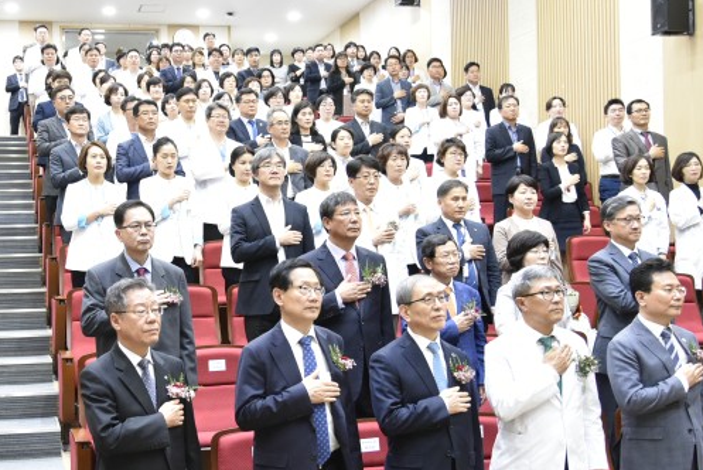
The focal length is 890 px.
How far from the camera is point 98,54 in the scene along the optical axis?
804 centimetres

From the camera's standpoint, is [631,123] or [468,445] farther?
[631,123]

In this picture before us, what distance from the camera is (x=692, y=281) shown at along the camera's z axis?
562 cm

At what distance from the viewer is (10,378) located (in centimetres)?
442

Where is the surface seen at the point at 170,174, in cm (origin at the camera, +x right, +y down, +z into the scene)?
(-97, -32, 474)

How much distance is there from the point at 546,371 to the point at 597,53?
250 inches

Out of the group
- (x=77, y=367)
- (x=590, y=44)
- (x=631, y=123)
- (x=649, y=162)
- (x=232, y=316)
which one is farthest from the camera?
(x=590, y=44)

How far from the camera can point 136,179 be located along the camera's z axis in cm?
490

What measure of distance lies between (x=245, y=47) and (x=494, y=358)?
1405cm

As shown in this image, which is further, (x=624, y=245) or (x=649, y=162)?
(x=649, y=162)

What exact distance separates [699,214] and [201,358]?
340cm

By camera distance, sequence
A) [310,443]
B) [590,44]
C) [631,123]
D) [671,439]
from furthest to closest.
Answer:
[590,44] > [631,123] > [671,439] > [310,443]

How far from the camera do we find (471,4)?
11.0m

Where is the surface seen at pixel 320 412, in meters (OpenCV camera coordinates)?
(-0.10, 0.55, 2.73)

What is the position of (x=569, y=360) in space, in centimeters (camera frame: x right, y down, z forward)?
(66, 39, 286)

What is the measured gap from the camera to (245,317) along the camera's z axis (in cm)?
386

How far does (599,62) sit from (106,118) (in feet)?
15.1

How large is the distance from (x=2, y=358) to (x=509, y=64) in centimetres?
707

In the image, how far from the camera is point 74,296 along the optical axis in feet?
13.9

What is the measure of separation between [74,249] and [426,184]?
7.46 feet

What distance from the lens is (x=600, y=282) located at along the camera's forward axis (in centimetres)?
381

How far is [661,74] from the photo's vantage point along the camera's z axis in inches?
308

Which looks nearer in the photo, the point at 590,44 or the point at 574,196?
the point at 574,196
